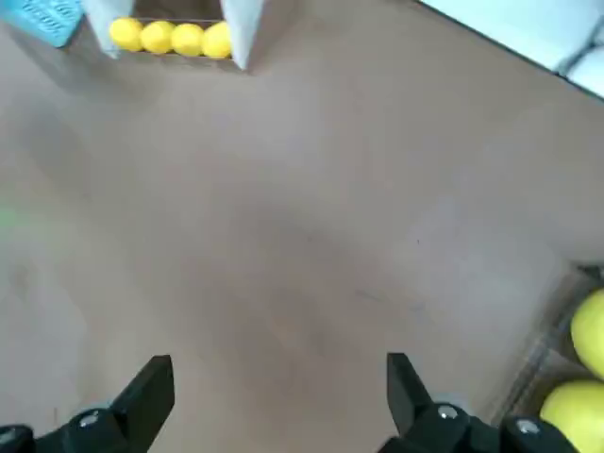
Q1. How should I move — left/right, up/down — so the gripper aims at the green apple at (573, 408)? Round it.
A1. 30 cm to the right, 16 cm down.

Q2. tcp to the green apple at (573, 408) along the approach axis, how far
Round it.
A2. 22 cm.

